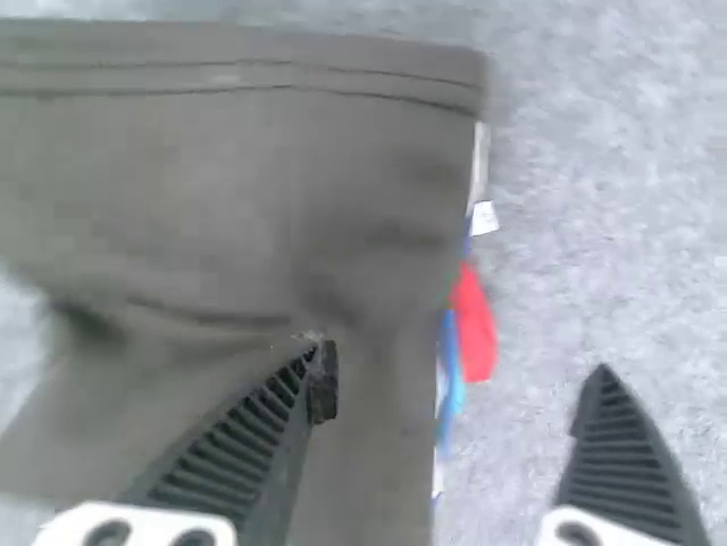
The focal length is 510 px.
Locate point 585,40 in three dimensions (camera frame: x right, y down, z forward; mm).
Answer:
(119, -121, 274)

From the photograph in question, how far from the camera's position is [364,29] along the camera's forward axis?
25.4 centimetres

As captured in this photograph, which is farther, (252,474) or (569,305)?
(569,305)

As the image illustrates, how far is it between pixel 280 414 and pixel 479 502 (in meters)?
0.22

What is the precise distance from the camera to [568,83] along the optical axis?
10.78 inches

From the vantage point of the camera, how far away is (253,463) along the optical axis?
0.08m

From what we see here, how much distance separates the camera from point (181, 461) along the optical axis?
0.07m

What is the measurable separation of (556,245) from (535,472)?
12.3 cm

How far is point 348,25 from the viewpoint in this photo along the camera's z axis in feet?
0.83

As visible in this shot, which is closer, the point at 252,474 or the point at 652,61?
the point at 252,474

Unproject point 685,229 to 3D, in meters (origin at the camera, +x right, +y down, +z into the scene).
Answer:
(0.183, -0.022, 0.291)

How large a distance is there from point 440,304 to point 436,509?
14.3 centimetres

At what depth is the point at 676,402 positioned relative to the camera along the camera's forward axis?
0.959 feet

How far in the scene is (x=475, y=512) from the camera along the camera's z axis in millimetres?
274

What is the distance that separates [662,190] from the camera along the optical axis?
0.942 ft

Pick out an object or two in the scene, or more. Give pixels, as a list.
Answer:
- dark olive shirt [228,228]

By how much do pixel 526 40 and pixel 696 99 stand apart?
10.6 centimetres

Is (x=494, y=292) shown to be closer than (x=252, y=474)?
No
